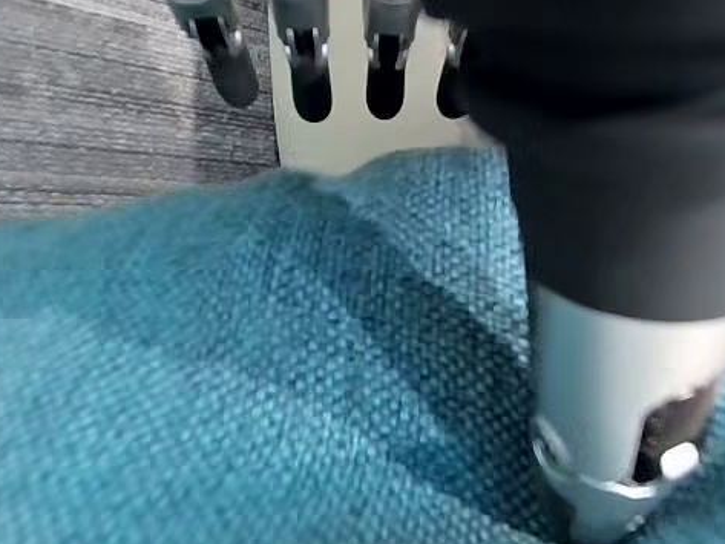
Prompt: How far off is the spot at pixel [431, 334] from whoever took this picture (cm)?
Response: 9.5

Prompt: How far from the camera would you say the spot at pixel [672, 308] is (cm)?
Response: 5.7

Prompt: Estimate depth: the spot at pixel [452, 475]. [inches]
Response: 3.3

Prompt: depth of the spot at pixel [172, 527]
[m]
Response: 0.079

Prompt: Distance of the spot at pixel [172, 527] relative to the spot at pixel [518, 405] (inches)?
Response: 2.5

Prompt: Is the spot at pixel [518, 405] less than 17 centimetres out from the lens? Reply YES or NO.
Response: YES

